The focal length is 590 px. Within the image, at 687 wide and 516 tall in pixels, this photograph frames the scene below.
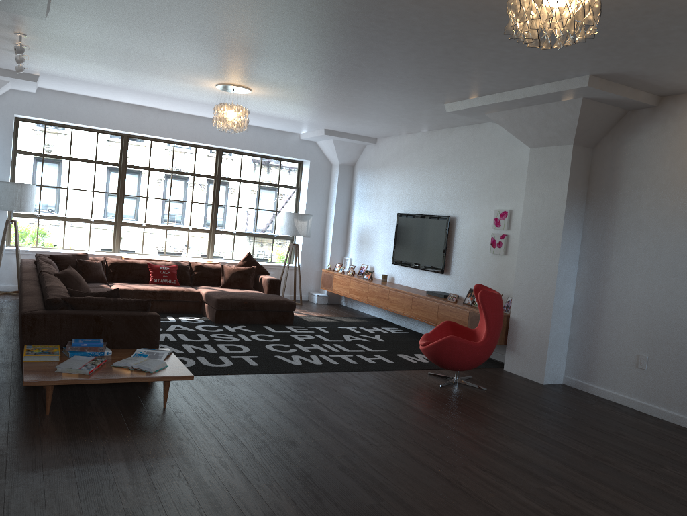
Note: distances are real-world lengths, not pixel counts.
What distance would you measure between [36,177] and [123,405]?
6060 millimetres

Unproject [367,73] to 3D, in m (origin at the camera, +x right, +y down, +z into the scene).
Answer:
(0.24, -1.84, 5.93)

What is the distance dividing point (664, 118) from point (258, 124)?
633 cm

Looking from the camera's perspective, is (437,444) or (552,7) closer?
(552,7)

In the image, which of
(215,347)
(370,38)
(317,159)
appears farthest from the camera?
(317,159)

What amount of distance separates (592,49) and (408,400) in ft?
10.5

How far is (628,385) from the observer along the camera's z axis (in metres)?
5.79

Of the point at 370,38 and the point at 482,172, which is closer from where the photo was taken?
the point at 370,38

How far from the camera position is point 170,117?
31.3 ft

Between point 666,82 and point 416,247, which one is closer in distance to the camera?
point 666,82

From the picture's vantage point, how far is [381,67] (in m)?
5.65

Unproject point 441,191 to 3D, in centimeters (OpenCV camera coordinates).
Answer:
(141, -96, 856)

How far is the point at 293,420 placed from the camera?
14.4 ft

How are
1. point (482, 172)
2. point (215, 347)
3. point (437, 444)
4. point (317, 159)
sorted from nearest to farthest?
point (437, 444), point (215, 347), point (482, 172), point (317, 159)

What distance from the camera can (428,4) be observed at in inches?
156

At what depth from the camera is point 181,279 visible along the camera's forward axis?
8844 millimetres

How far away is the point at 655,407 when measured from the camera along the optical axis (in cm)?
553

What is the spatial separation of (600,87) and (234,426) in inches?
167

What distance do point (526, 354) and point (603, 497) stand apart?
3032mm

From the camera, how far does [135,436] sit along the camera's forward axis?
380cm

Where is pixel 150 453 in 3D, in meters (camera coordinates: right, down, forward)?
(-1.16, 1.17, 3.57)

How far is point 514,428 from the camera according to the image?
4.74m

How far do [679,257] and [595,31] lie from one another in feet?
11.1
